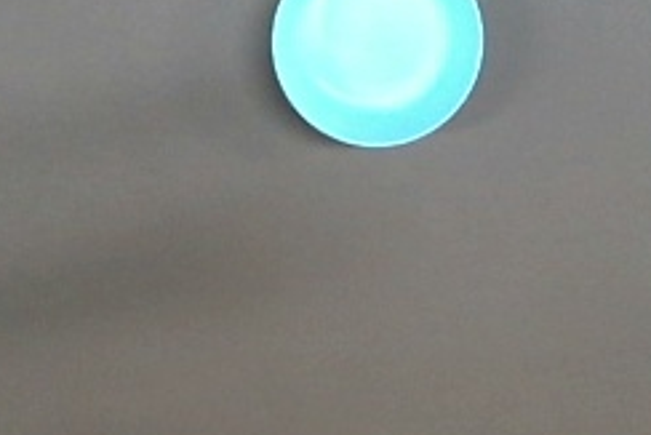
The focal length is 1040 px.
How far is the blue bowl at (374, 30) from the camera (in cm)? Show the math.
Actual span ≈ 12.3 cm
Opposite edges: (273, 41), (481, 41)
Apparent span = 481 − 273 = 208 px
Depth = focal length × actual span ÷ apparent span = 1040 × 12.3 ÷ 208 = 61.5 cm
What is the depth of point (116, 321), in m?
0.66
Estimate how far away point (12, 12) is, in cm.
63.0
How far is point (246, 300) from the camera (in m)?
0.66
